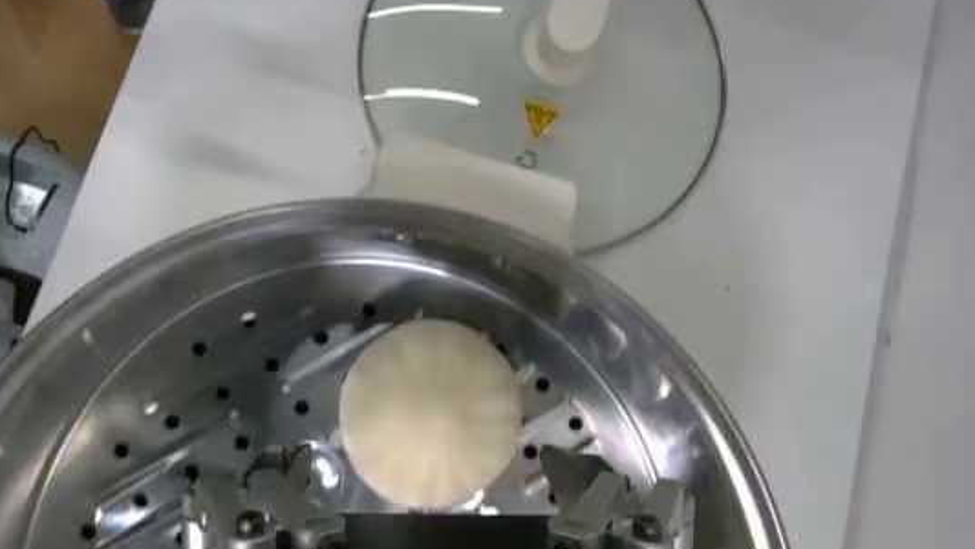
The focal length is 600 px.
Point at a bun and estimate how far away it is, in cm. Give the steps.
Pixel: (428, 412)
Edges: (339, 413), (522, 413)
Size in pixels = 522 − 339 = 183 px
Real size ≈ 7.2 cm
Depth = focal length × real size ÷ size in pixels = 600 × 7.2 ÷ 183 = 23.6 cm
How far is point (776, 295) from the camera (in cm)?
44.7
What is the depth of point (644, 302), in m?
0.441
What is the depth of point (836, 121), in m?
0.473
